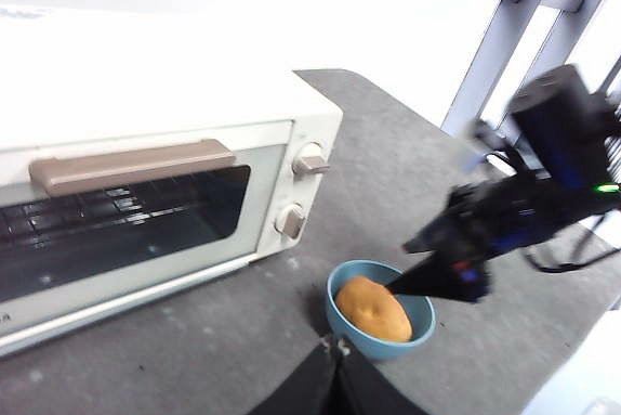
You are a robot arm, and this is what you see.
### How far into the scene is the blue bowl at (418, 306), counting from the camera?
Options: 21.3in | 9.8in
21.3in

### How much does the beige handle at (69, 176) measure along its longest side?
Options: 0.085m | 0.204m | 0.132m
0.132m

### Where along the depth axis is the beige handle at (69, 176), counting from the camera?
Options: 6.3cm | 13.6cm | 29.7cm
29.7cm

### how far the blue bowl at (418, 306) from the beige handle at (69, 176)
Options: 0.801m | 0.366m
0.366m

